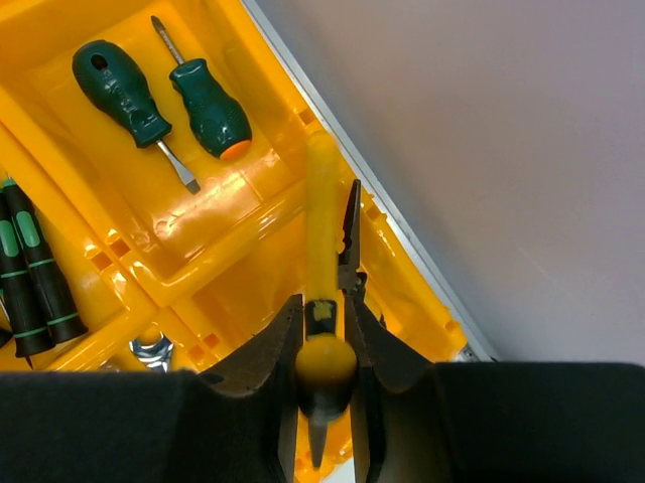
Input: the depth at pixel (613, 212)? (Unit: inches) Round it.
Output: Around 7 inches
Input: How much distance lies between the pliers located at (320, 216) and the yellow tray located at (151, 272), point to point? (Unit: inches) Round it.
Output: Around 4 inches
Input: Give me the range from the camera to the pliers located at (320, 216). (Unit: inches) Round it.
Output: Around 5 inches
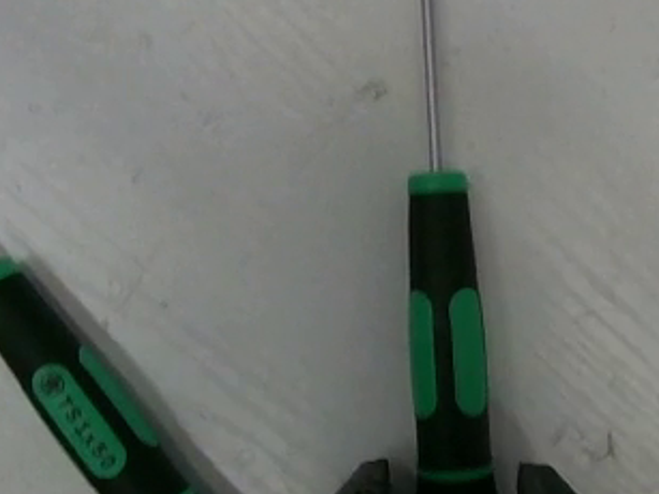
Input: the depth at the thin black-green screwdriver located at (454, 385)? (Unit: inches) Round it.
Output: Around 5 inches
Input: How much distance lies between pixel (245, 254) and pixel (630, 432), point to point? (Unit: inches) Round it.
Output: Around 3 inches
Input: Give me the range from the camera to pixel (406, 349). (Unit: inches) Round it.
Output: Around 6 inches
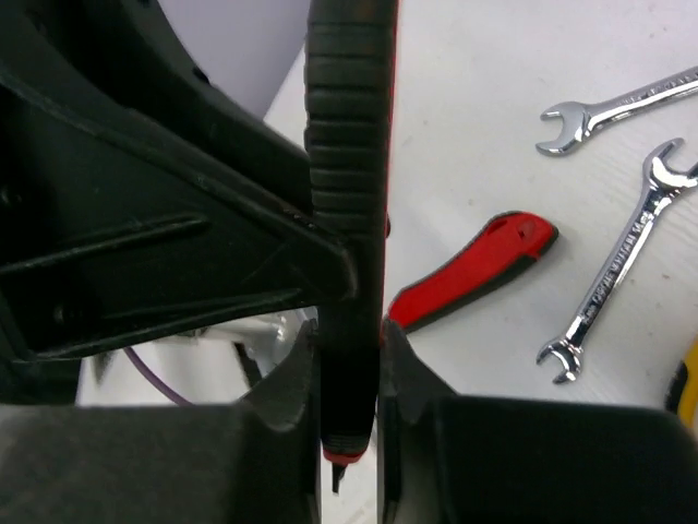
Input: the depth at the wrenches located at (605, 284)? (Unit: inches) Round it.
Output: Around 9 inches
Input: How much distance lies between the wrenches located at (605, 284) and pixel (621, 239), point to point? (Unit: inches) Round it.
Output: Around 1 inch
Input: Give me the range from the camera to pixel (24, 268). (Unit: inches) Round it.
Output: Around 4 inches
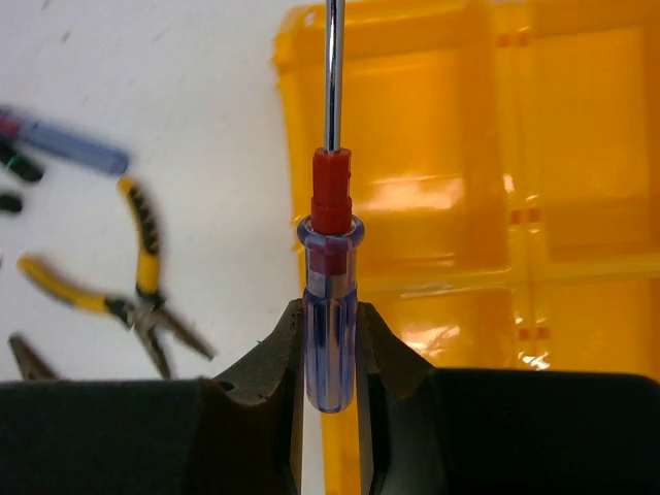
Input: the depth at the blue-handled screwdriver located at (332, 217)? (Unit: inches) Round it.
Output: Around 4 inches
Input: How much distance lies between the blue-handled screwdriver located at (332, 217) and pixel (154, 25), point to point? (Unit: inches) Round it.
Output: Around 11 inches
Input: Give me the range from the camera to pixel (50, 209). (Unit: inches) Round it.
Output: Around 12 inches
